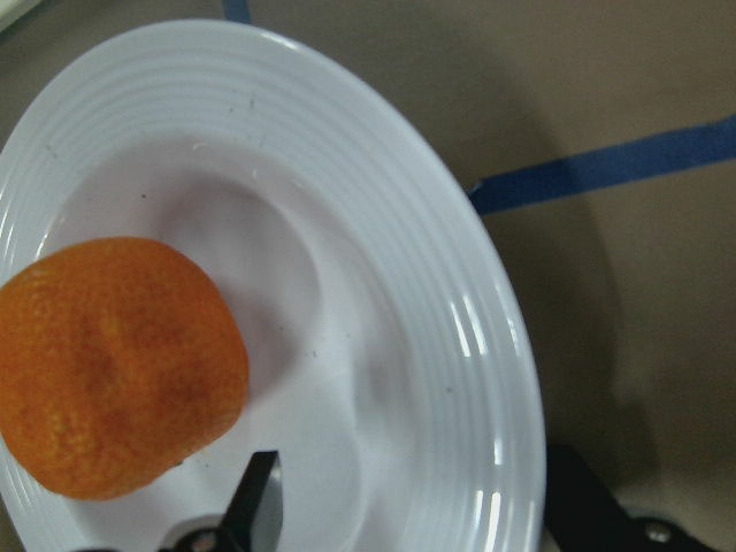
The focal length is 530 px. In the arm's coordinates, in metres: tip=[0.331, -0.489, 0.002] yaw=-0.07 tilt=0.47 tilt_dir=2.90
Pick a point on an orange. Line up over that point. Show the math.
Orange: at (123, 359)
Where the gripper would land: (409, 468)
Error right in the image ≈ -0.054 m
Error up in the image ≈ 0.039 m
Image right, in the arm's axes = (cos(yaw), sin(yaw)) = (cos(-0.07), sin(-0.07)) = (0.998, -0.070)
Image up, in the arm's axes = (-sin(yaw), cos(yaw)) = (0.070, 0.998)
Move = error right × image right + error up × image up = -0.054 × (0.998, -0.070) + 0.039 × (0.070, 0.998) = (-0.051, 0.043) m
Target = tip + move = (0.331, -0.489) + (-0.051, 0.043) = (0.280, -0.446) m
Length of the move = √((-0.051)² + 0.043²) = 0.067 m
Already lined up (within 0.02 m)? 0.067 ≥ 0.02, so no
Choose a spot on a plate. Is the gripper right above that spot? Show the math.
Plate: at (213, 138)
Where the gripper would land: (409, 468)
Error right in the image ≈ -0.046 m
Error up in the image ≈ 0.099 m
Image right, in the arm's axes = (cos(yaw), sin(yaw)) = (cos(-0.07), sin(-0.07)) = (0.998, -0.070)
Image up, in the arm's axes = (-sin(yaw), cos(yaw)) = (0.070, 0.998)
Move = error right × image right + error up × image up = -0.046 × (0.998, -0.070) + 0.099 × (0.070, 0.998) = (-0.039, 0.102) m
Target = tip + move = (0.331, -0.489) + (-0.039, 0.102) = (0.292, -0.387) m
Length of the move = √((-0.039)² + 0.102²) = 0.109 m
Lined up (within 0.02 m)? 0.109 ≥ 0.02, so no
